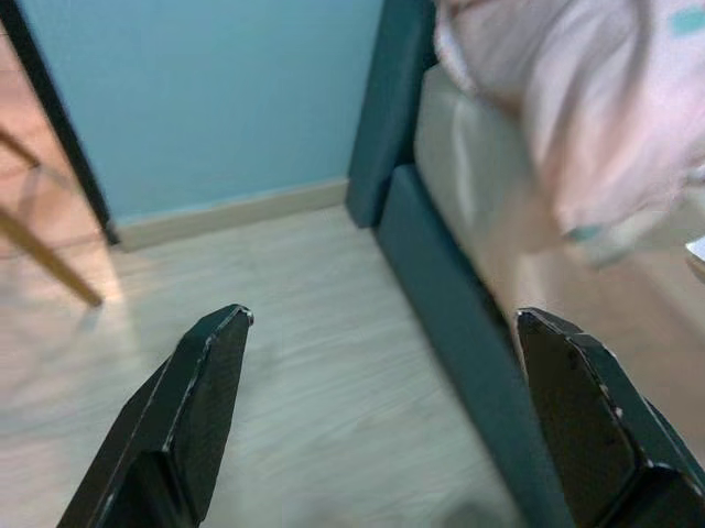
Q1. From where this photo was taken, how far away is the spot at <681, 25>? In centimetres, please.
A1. 31

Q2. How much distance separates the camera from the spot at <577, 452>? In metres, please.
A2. 0.08

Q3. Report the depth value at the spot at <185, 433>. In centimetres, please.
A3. 7

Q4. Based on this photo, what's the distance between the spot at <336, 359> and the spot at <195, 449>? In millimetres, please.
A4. 701

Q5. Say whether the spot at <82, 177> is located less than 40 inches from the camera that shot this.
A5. yes

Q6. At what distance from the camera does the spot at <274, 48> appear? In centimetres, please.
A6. 61

